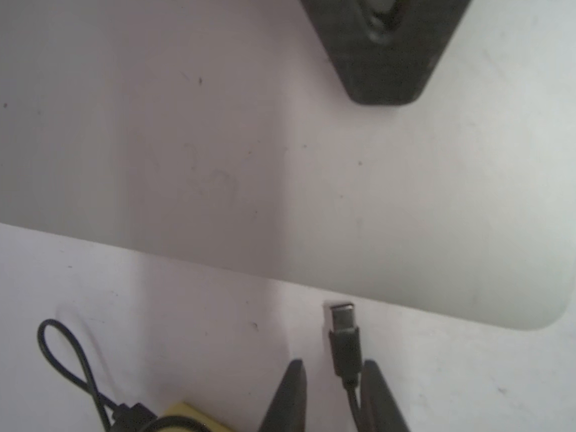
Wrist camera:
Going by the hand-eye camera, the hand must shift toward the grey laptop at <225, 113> up.
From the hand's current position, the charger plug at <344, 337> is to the right.
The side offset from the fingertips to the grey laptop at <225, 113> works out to 2.5 cm left.
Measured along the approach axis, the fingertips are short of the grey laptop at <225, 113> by 3.3 cm.
